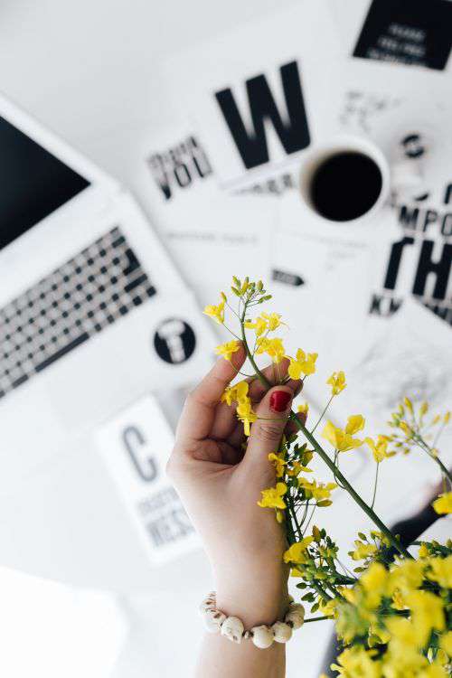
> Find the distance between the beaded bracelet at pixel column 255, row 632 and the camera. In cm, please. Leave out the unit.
63.9
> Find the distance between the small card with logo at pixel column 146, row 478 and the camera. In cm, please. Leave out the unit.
89.4
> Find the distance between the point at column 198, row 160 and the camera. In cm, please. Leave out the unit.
87.5
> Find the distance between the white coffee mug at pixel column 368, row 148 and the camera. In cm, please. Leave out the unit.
77.7
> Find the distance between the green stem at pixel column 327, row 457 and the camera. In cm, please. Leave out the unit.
52.0
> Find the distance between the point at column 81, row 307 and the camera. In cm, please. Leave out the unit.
91.5
